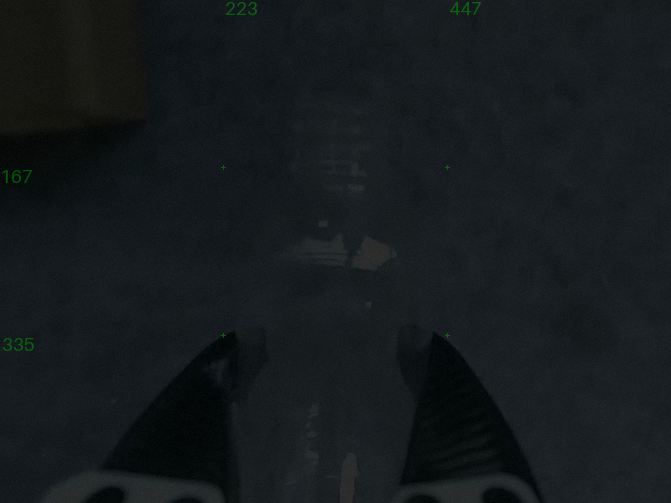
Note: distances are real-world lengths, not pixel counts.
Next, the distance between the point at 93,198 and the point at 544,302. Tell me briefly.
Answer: About 16.1 cm apart.
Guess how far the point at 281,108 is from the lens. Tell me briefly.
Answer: I'd estimate 15.2 cm.
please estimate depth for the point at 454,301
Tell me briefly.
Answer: 17.1 cm, roughly.
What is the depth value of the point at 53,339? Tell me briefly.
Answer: 16.9 cm, roughly.
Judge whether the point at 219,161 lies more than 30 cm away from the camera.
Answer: no
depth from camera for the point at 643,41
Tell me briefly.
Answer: 15.2 cm from the camera.
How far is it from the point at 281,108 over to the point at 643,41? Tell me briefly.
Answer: It comes to 11.8 cm.
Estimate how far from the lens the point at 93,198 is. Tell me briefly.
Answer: Close to 15.7 cm.
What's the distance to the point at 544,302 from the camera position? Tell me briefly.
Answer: 17.3 cm from the camera.
